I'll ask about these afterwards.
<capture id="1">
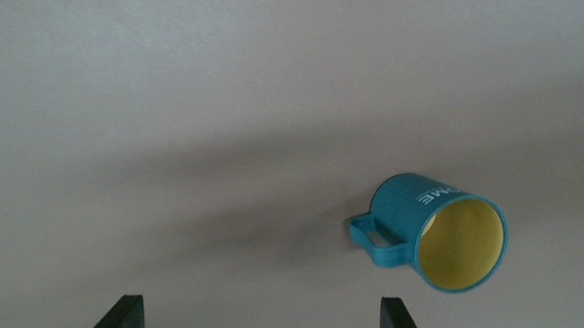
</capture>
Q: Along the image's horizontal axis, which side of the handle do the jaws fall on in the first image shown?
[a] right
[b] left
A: b
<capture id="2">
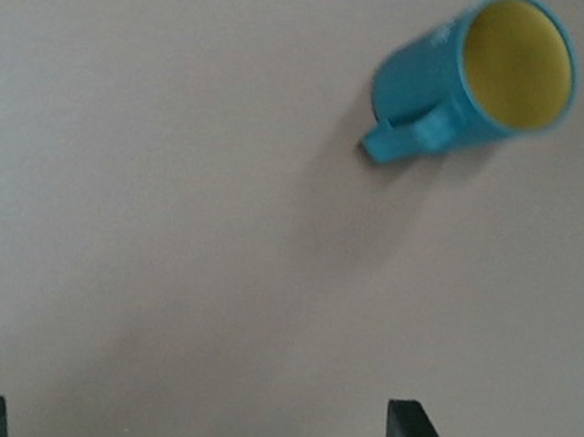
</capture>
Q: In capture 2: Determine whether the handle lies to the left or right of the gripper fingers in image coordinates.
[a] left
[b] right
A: b
